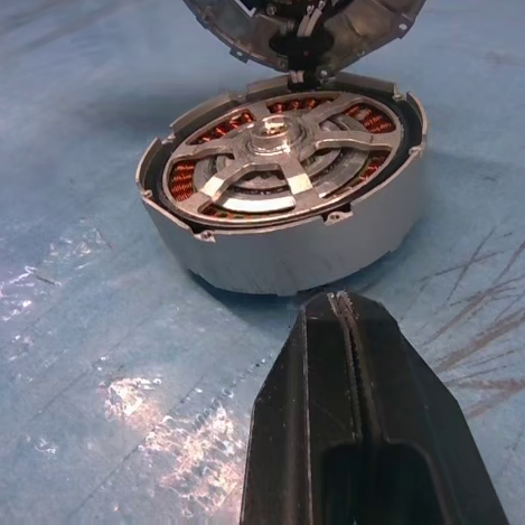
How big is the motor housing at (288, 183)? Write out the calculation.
Real size ≈ 9.1 cm
Edge pixels: (159, 232), (426, 133)
Size in the image = √((426 - 159)² + (232 - 133)²) = 285 px
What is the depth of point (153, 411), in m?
0.123
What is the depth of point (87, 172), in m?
0.229
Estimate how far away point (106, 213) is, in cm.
20.0
